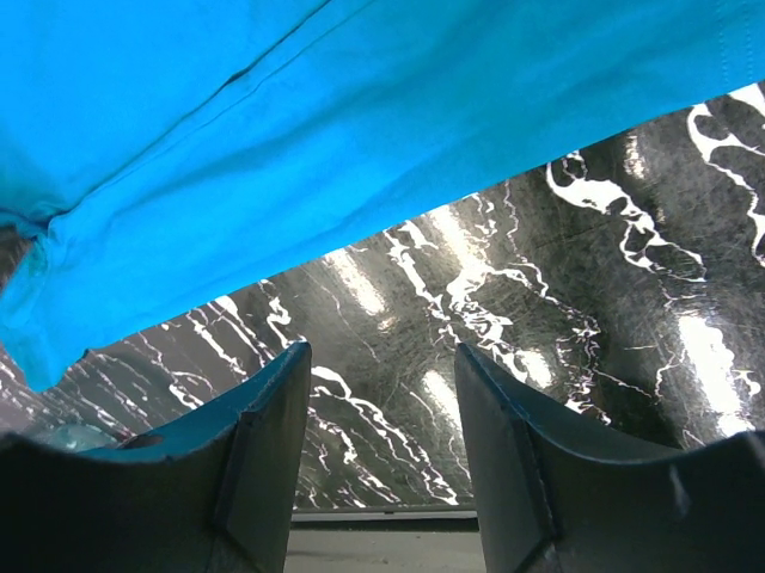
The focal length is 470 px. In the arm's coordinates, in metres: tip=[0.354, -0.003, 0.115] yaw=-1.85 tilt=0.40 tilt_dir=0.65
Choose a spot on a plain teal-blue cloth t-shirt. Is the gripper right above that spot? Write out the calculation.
Plain teal-blue cloth t-shirt: pixel (197, 146)
Going straight down, the gripper lands at: (452, 207)
Gap right in the image ≈ -0.136 m
Gap up in the image ≈ 0.020 m
Image right, in the arm's axes = (cos(yaw), sin(yaw)) = (cos(-1.85), sin(-1.85)) = (-0.276, -0.961)
Image up, in the arm's axes = (-sin(yaw), cos(yaw)) = (0.961, -0.276)
Move = gap right × image right + gap up × image up = -0.136 × (-0.276, -0.961) + 0.020 × (0.961, -0.276) = (0.057, 0.125) m
New position = tip + move = (0.354, -0.003) + (0.057, 0.125) = (0.411, 0.122) m
Distance to move = √(0.057² + 0.125²) = 0.137 m
Lined up (within 0.02 m)? 0.137 ≥ 0.02, so no
